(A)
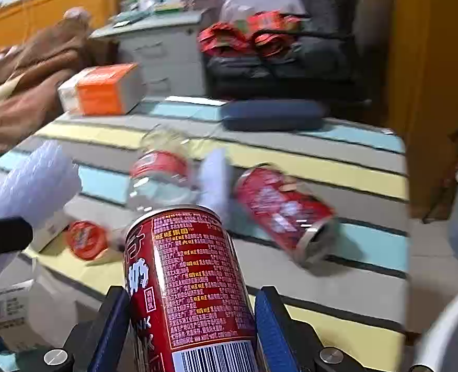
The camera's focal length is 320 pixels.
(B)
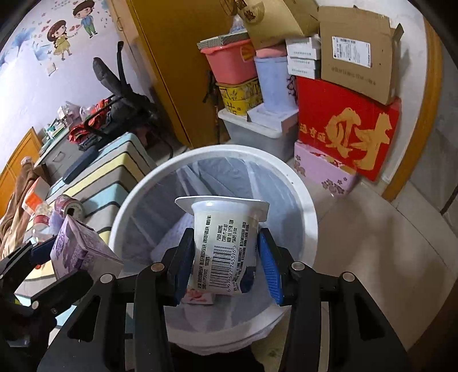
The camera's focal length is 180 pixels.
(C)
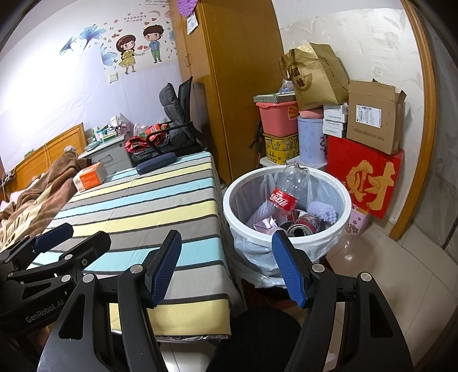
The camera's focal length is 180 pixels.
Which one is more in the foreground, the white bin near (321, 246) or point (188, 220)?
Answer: the white bin near (321, 246)
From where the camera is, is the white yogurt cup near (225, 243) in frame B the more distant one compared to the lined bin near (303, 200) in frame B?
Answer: nope
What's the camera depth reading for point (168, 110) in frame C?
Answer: ~100.8 cm
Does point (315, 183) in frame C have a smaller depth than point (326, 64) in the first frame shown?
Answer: yep
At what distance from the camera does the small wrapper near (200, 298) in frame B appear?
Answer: ~21.3 cm
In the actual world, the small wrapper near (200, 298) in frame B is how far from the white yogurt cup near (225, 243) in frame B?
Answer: ~17.1 cm
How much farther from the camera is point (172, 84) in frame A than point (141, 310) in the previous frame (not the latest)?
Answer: 107.0 cm
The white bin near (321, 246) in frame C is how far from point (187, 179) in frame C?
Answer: ~35.2 cm
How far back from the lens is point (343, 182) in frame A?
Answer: ~33.6 cm
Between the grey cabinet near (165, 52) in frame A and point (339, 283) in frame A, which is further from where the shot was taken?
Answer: the grey cabinet near (165, 52) in frame A
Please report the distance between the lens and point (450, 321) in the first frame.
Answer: ~18.1 cm
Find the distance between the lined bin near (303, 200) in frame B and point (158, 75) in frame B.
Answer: ~84.4 cm
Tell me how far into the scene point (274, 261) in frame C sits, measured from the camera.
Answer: ~23.2 cm
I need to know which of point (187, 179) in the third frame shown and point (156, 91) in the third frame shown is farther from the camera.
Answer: point (156, 91) in the third frame shown
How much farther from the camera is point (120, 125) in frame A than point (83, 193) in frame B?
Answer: 18.0 cm
